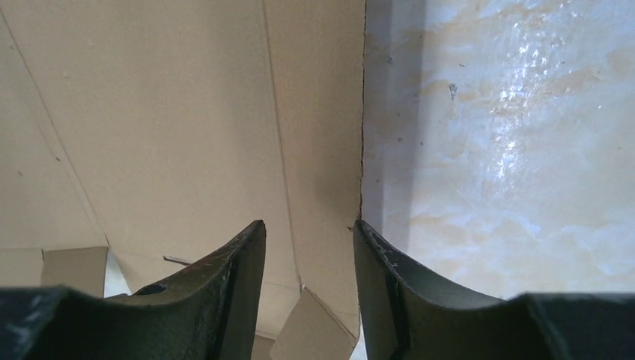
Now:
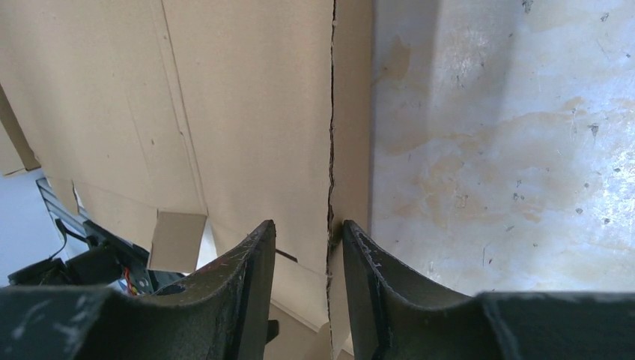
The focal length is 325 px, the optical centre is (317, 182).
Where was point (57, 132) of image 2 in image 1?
out of view
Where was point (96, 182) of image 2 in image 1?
out of view
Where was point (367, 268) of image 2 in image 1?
on the gripper
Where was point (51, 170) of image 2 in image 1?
out of view
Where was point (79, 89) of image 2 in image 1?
out of view
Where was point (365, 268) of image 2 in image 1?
on the gripper
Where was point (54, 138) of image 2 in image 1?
out of view
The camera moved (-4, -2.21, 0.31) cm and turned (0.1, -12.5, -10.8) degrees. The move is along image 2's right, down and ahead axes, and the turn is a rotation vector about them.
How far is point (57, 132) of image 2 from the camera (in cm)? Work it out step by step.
Match in image 1: out of view, so can't triangulate
Depth by eye ≈ 45.0 cm
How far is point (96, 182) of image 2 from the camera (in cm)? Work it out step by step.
Match in image 1: out of view, so can't triangulate
Depth by eye ≈ 43.6 cm
